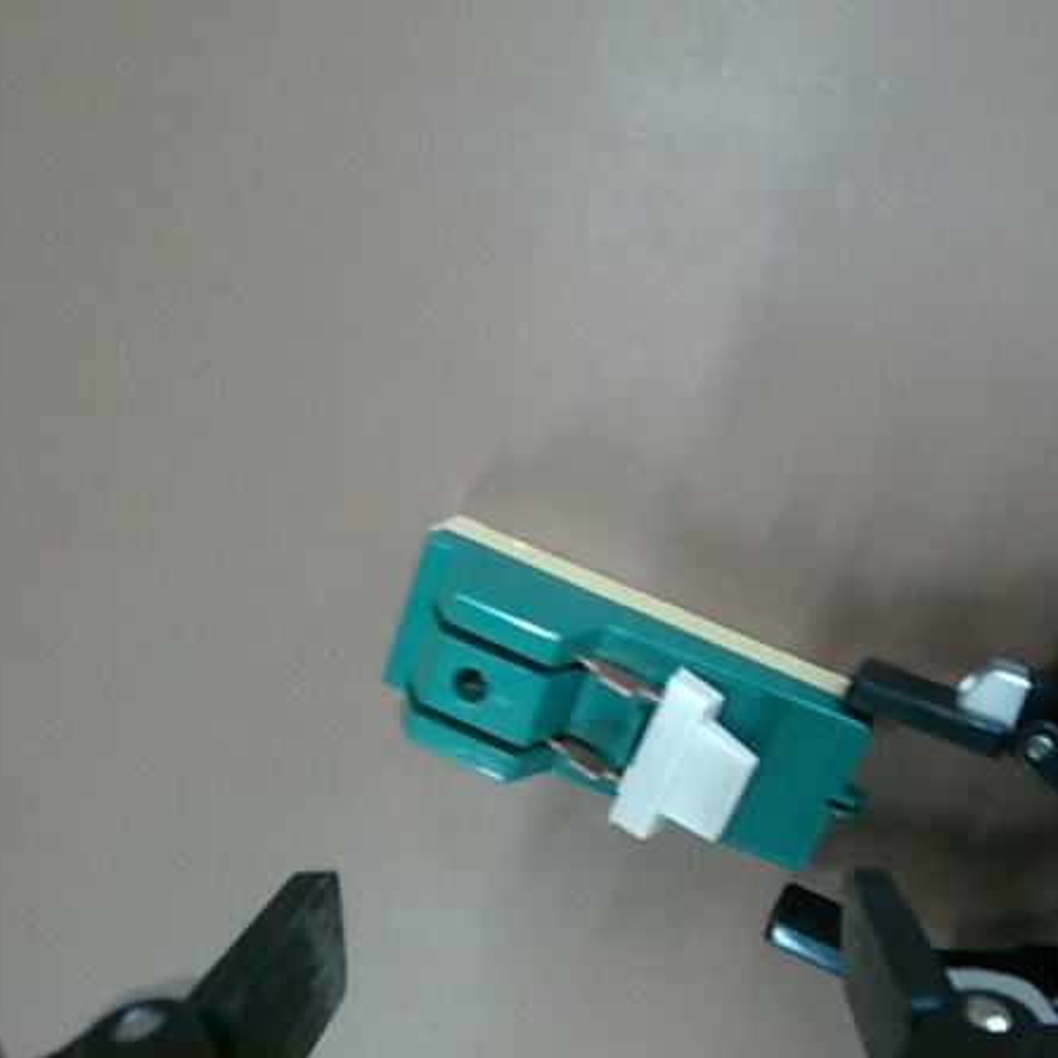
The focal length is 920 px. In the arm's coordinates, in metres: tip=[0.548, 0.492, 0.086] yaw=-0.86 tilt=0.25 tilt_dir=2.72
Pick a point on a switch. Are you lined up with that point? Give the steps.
Switch: at (626, 701)
Spot straight below the gripper: (646, 793)
Error right in the image ≈ -0.008 m
Error up in the image ≈ 0.016 m
Image right, in the arm's axes = (cos(yaw), sin(yaw)) = (cos(-0.86), sin(-0.86)) = (0.652, -0.758)
Image up, in the arm's axes = (-sin(yaw), cos(yaw)) = (0.758, 0.652)
Move = error right * image right + error up * image up = -0.008 * (0.652, -0.758) + 0.016 * (0.758, 0.652) = (0.007, 0.016) m
Goal = tip + move = (0.548, 0.492) + (0.007, 0.016) = (0.555, 0.508) m
Distance to move = sqrt(0.007^2 + 0.016^2) = 0.017 m
Lined up (within 0.02 m)? 0.017 < 0.02, so yes
